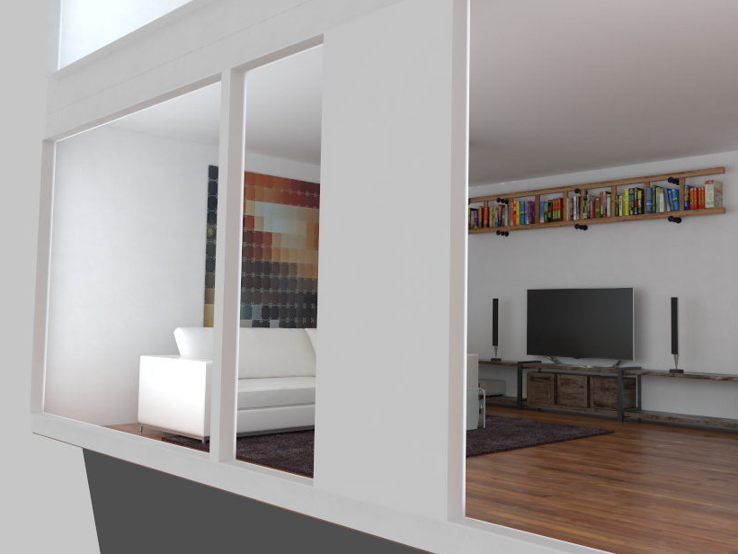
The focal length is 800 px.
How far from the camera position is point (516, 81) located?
5.24 metres

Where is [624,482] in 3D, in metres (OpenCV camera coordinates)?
(1.49, 1.20, 4.67)

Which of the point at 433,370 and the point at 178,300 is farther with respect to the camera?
the point at 178,300

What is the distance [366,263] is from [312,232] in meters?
4.84

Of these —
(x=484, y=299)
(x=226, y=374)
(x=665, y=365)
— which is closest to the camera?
(x=226, y=374)

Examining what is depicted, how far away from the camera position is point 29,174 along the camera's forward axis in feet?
25.6

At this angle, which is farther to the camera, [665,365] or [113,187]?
[665,365]

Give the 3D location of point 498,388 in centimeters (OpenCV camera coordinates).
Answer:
(143, 124, 885)

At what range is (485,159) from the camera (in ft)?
25.7

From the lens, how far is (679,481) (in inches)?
186

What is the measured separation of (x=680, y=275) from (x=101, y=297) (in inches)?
207

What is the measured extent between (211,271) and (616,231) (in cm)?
403

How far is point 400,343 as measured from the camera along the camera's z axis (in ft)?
10.7

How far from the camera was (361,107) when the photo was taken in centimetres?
349

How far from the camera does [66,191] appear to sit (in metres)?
6.46

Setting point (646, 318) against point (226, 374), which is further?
point (646, 318)

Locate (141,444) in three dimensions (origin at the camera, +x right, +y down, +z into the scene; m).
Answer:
(-1.41, 1.04, 4.96)

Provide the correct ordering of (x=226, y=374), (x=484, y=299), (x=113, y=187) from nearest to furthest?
(x=226, y=374)
(x=113, y=187)
(x=484, y=299)

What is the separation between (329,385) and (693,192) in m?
5.06

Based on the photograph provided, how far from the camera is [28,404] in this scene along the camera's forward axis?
24.6ft

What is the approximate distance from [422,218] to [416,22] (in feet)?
2.69

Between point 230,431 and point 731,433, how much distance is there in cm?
472

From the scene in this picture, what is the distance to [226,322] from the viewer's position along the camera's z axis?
4.22m
